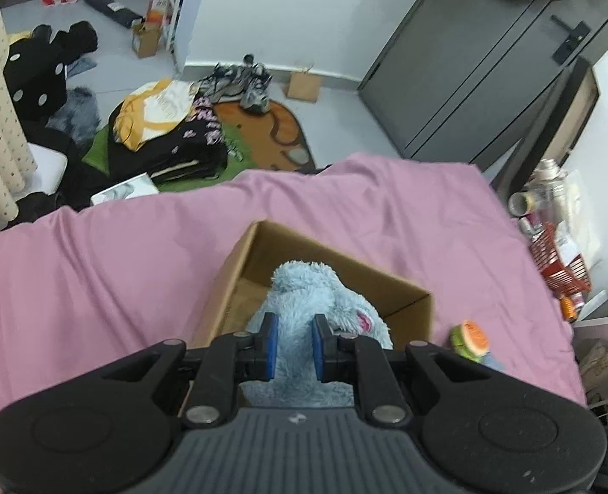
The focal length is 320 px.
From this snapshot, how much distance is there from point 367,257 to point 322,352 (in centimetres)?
27.0

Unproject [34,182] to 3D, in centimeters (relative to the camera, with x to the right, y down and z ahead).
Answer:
(-58.2, -14.0, 49.3)

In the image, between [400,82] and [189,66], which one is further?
[400,82]

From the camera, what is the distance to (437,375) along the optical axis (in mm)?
73

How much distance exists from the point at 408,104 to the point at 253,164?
80.3cm

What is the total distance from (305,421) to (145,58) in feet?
4.661

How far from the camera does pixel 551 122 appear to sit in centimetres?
54.1

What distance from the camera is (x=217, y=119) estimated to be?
0.821 m

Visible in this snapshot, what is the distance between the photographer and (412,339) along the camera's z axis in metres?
0.236

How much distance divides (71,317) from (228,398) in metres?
0.233

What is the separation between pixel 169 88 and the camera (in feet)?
2.659

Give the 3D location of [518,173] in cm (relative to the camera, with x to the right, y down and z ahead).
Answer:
(54.3, -18.5, 65.6)

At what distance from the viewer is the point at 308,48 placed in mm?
1169

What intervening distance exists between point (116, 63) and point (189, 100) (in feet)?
1.796

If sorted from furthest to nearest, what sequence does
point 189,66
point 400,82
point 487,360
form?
point 400,82
point 189,66
point 487,360

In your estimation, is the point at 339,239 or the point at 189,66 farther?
the point at 189,66

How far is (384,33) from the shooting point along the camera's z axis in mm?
1197

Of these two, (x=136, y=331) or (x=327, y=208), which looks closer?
(x=136, y=331)

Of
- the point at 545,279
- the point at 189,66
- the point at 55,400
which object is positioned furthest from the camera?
the point at 189,66

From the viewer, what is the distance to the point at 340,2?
38.69 inches

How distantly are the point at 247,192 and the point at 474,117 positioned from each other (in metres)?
1.098

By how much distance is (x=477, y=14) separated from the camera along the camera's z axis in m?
0.856

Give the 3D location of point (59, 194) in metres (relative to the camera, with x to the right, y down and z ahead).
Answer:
(-0.575, -0.124, 0.578)
